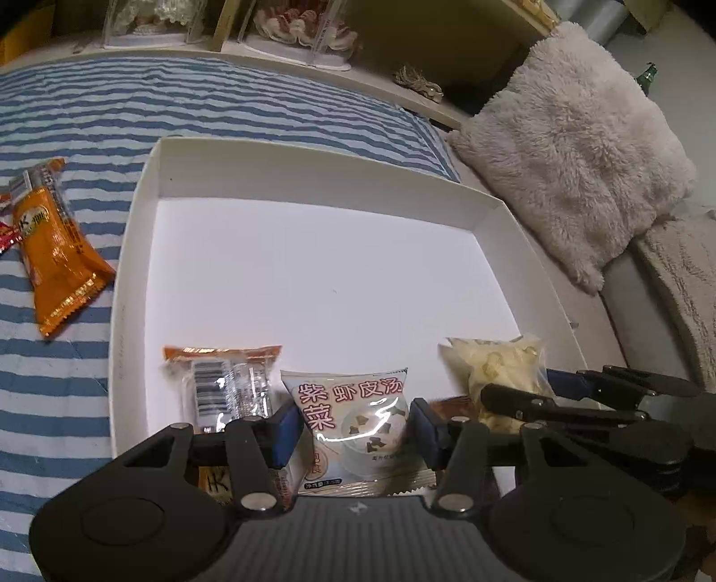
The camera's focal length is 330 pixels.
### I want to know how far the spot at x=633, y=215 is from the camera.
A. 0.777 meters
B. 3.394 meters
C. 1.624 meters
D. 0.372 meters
D

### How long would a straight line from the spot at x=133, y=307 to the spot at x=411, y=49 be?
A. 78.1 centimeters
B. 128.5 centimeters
A

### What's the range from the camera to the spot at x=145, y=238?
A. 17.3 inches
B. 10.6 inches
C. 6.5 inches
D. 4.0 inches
C

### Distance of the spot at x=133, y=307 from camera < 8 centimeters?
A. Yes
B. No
B

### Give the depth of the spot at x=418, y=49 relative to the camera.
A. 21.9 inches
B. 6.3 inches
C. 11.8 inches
A

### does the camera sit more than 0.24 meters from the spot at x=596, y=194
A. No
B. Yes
B

